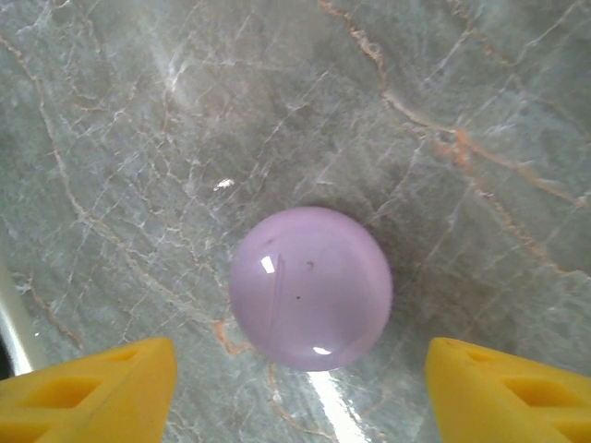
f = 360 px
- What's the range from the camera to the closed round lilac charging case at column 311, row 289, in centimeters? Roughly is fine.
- roughly 10 cm
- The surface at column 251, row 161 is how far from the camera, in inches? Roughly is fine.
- roughly 5 in
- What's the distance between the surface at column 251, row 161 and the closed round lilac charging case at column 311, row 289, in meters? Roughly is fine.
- roughly 0.05 m
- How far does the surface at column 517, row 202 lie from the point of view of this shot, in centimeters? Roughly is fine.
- roughly 10 cm
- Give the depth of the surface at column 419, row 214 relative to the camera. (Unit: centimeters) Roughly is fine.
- roughly 11 cm
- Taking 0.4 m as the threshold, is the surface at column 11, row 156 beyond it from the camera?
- no
